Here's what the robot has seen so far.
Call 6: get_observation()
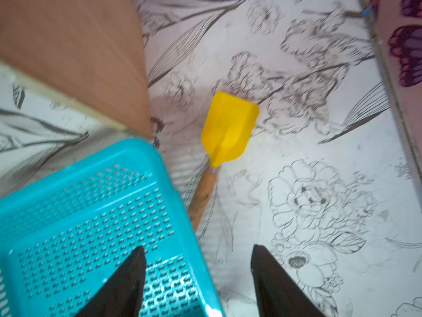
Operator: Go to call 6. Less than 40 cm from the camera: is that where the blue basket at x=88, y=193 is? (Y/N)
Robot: Y
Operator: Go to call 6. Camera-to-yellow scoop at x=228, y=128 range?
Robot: 26.6 cm
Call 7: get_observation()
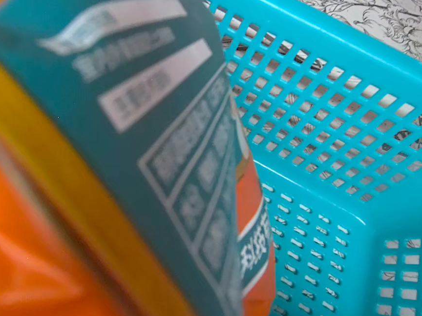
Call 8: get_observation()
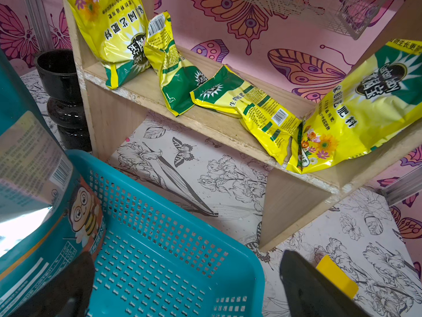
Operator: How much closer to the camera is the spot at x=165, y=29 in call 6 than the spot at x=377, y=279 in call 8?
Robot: 16.1 cm
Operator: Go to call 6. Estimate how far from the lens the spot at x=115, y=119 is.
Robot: 17.7 cm
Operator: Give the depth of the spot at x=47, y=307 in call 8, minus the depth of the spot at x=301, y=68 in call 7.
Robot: -14.8 cm
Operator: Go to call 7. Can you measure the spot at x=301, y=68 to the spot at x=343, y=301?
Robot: 14.6 cm
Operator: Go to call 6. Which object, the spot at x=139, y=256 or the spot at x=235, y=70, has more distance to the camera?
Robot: the spot at x=235, y=70
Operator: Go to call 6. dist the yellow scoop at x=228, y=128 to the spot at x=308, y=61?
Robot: 15.7 cm
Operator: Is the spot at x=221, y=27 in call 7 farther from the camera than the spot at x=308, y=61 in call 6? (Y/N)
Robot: N
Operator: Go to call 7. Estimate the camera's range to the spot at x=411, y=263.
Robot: 24.6 cm
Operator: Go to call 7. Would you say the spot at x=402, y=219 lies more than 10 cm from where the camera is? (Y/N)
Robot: Y
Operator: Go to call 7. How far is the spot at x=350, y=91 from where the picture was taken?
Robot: 21.3 cm
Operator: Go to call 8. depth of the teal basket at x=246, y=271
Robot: 28.5 cm
